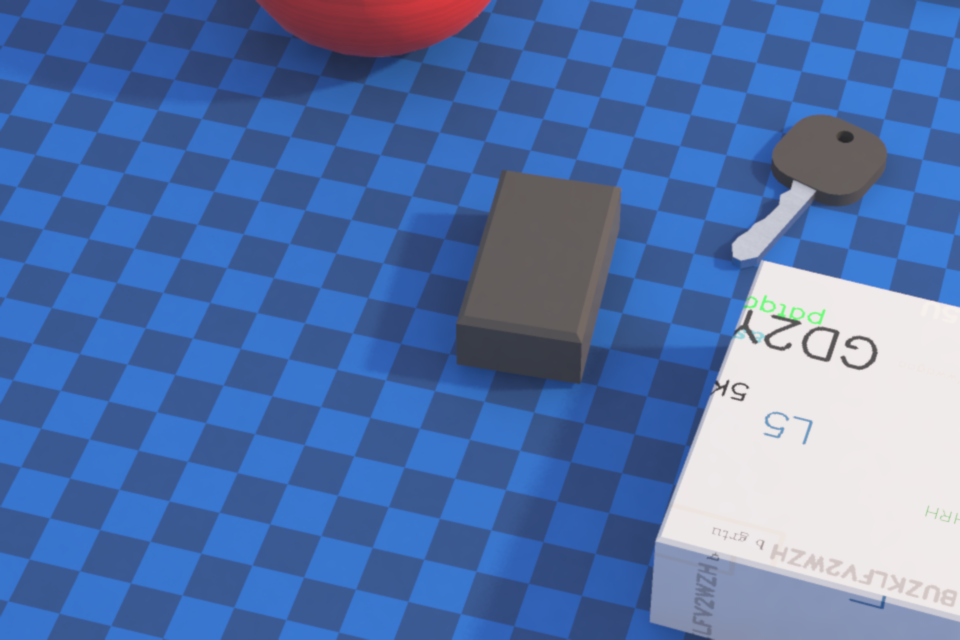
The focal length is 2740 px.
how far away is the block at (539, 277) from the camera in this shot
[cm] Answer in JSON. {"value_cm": 56.8}
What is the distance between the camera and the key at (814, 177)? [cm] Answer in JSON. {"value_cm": 60.5}
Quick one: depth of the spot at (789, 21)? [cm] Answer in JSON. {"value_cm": 64.6}
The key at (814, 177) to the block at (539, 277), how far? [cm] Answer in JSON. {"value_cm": 7.5}
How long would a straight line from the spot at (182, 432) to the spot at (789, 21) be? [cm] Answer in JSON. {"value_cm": 18.4}
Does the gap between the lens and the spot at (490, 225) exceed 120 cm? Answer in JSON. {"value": false}
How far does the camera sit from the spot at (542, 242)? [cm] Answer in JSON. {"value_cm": 57.5}
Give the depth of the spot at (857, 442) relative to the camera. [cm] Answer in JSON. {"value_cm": 52.3}
